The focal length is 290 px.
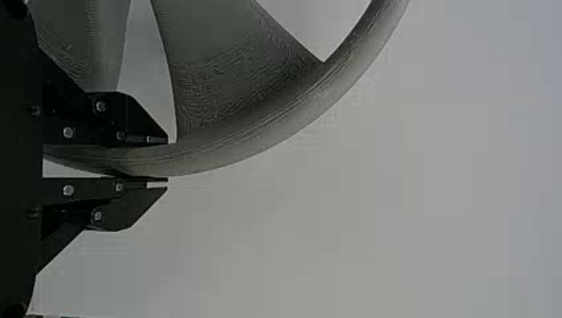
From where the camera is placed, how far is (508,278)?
23.6 cm

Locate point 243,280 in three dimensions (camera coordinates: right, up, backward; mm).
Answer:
(-36, -110, -264)

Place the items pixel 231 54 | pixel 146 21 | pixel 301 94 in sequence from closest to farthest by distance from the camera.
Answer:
pixel 301 94 < pixel 231 54 < pixel 146 21

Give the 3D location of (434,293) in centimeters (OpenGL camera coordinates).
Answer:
(13.0, -11.3, -24.3)

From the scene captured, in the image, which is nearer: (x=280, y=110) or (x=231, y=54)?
(x=280, y=110)

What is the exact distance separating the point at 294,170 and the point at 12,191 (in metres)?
0.204

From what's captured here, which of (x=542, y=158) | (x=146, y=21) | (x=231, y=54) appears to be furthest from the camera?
(x=146, y=21)

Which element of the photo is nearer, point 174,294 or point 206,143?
point 206,143

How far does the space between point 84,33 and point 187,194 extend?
157mm

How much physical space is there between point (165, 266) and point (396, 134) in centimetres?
24.8

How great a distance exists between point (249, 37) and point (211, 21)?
2.1cm

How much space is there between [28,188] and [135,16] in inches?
10.44

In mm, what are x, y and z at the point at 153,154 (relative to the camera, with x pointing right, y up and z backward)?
(-55, 3, -122)

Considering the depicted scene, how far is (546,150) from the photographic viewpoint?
0.767 feet

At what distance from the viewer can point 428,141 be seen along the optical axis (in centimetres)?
24.5

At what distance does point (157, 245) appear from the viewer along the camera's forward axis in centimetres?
27.4

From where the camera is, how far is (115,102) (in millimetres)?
119

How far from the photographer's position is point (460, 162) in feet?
0.793

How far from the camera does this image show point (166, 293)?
272mm

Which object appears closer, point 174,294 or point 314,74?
point 314,74

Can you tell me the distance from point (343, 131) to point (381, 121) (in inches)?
1.31

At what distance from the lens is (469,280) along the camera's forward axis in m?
0.239

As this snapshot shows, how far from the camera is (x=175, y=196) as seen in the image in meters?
0.273
